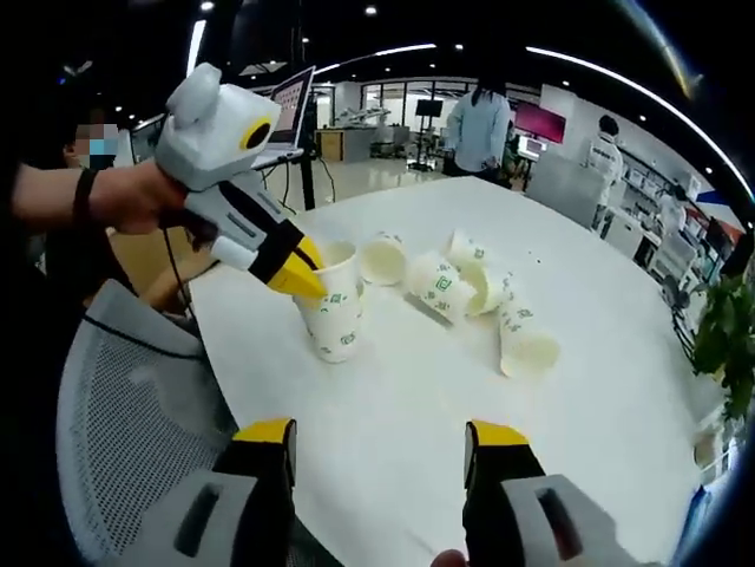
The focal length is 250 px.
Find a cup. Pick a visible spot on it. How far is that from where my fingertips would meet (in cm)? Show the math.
Where the fingertips would meet: at (400, 402), depth ≈ 12.8 cm
Cup: at (433, 280), depth ≈ 30.7 cm
Ahead = object depth - fingertip depth = 30.7 - 12.8 = 17.9 cm
Right of the fingertips ≈ 5.7 cm
Down from the fingertips ≈ -8.1 cm
Total distance = sqrt(ahead^2 + right^2 + down^2) = sqrt(17.9^2 + 5.7^2 + (-8.1)^2) = 20.5 cm
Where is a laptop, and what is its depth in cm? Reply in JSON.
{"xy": [276, 147], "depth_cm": 58.9}
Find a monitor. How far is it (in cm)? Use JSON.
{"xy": [536, 121], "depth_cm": 168.2}
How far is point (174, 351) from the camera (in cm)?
21.3
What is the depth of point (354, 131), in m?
3.88
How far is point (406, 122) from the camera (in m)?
4.26
